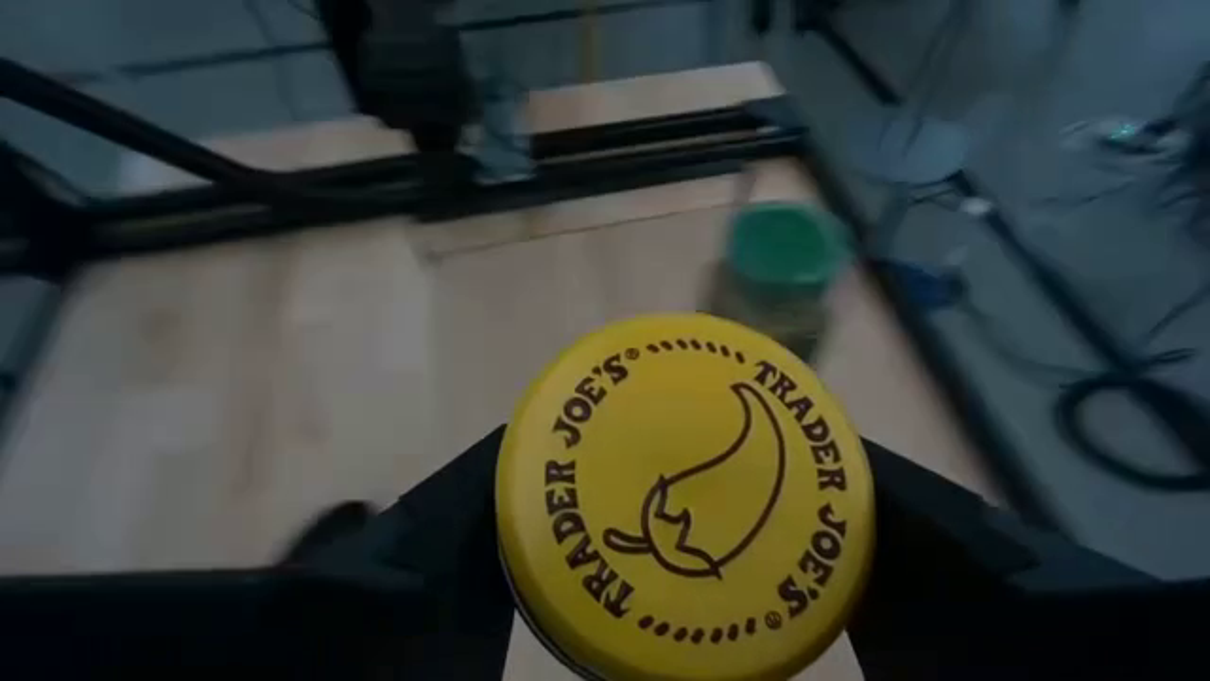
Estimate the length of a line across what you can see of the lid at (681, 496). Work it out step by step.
Actual span ≈ 4.8 cm
Opposite edges: (498, 496), (872, 496)
Span in pixels = 872 − 498 = 374 px
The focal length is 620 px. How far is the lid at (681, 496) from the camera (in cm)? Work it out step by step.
Depth = focal length × actual span ÷ span in pixels = 620 × 4.8 ÷ 374 = 8.0 cm
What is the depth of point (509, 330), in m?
0.532
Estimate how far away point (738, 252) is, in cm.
22.9
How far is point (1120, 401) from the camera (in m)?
1.310
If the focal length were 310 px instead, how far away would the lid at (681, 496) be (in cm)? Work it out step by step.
Depth = focal length × actual span ÷ span in pixels = 310 × 4.8 ÷ 374 = 4.0 cm
